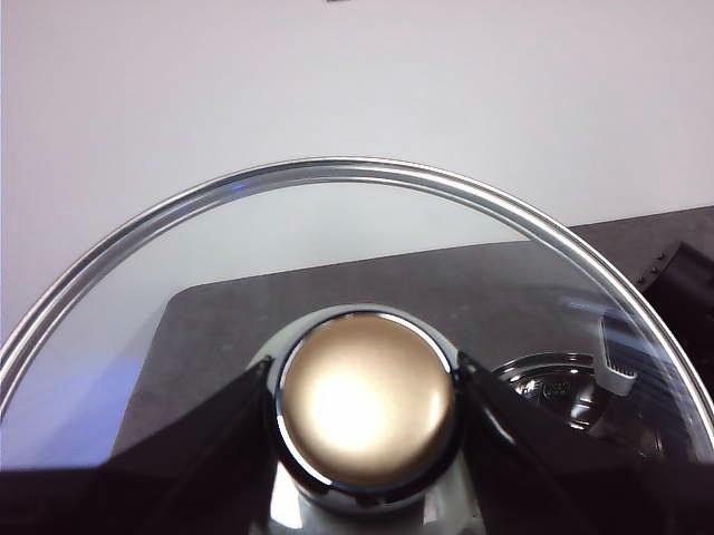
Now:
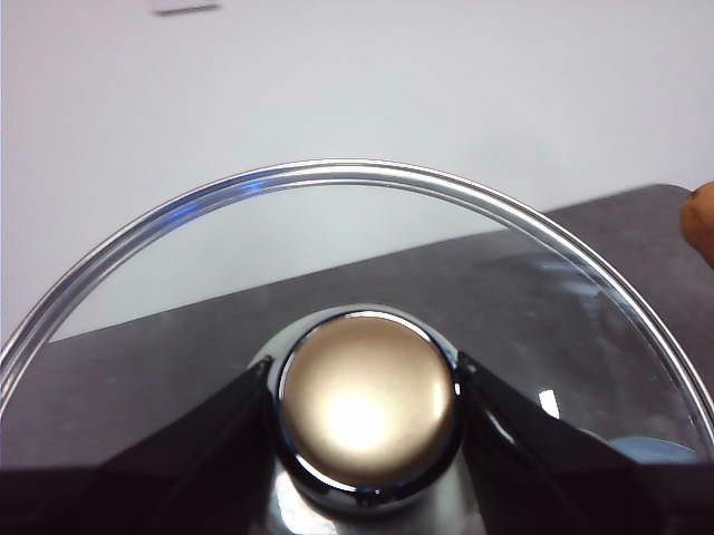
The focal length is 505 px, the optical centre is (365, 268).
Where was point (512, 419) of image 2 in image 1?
on the gripper
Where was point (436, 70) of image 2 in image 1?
[585, 56]
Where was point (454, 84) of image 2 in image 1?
[602, 70]
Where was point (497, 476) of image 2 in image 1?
on the gripper
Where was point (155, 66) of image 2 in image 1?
[326, 47]
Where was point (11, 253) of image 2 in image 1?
hidden
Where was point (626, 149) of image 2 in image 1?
out of view
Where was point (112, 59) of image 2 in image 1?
[292, 40]
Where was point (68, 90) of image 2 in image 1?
[254, 66]
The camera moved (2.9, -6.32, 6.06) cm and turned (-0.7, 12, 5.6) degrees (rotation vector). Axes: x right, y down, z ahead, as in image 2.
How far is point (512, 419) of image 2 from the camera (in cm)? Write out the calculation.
In image 1: it moves with the camera, so can't triangulate
Estimated depth ≈ 9.5 cm
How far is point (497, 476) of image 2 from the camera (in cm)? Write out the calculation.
In image 1: it moves with the camera, so can't triangulate
Estimated depth ≈ 9.8 cm
